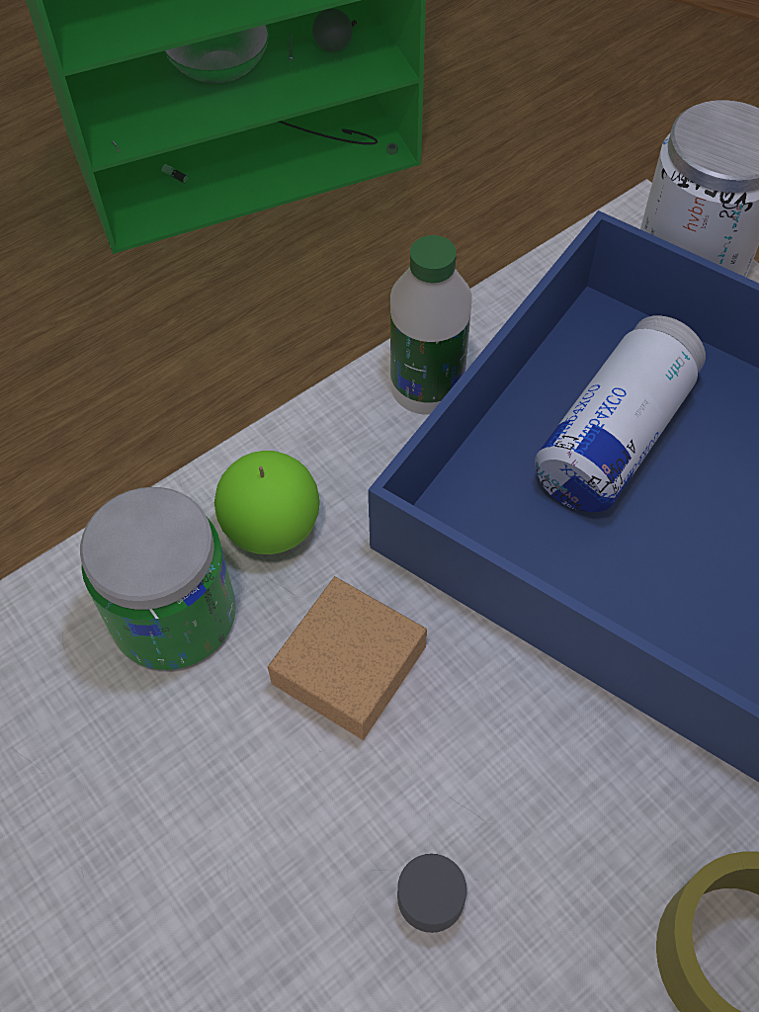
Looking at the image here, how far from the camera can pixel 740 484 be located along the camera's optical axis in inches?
30.68

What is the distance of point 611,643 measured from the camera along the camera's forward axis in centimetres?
65.3

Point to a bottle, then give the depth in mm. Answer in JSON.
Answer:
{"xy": [428, 326], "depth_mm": 734}

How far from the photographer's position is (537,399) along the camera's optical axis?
0.820 meters

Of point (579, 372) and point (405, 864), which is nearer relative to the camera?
point (405, 864)

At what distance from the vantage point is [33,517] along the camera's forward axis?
5.192 ft

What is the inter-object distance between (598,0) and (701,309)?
1.639m

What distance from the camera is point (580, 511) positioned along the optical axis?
76.9 cm

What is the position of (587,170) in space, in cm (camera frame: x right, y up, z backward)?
(36.9, 59.4, -194.7)

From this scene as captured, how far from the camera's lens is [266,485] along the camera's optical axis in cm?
71.0

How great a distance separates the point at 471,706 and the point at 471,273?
1.238 metres

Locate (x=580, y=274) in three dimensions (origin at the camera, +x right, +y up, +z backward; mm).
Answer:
(155, 178, -844)

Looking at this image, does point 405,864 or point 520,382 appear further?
point 520,382

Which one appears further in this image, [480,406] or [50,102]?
[50,102]

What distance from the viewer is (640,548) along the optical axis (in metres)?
0.753

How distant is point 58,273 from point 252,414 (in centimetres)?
45.0

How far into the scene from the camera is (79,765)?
2.232 feet

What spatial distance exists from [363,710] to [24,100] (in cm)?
177.7
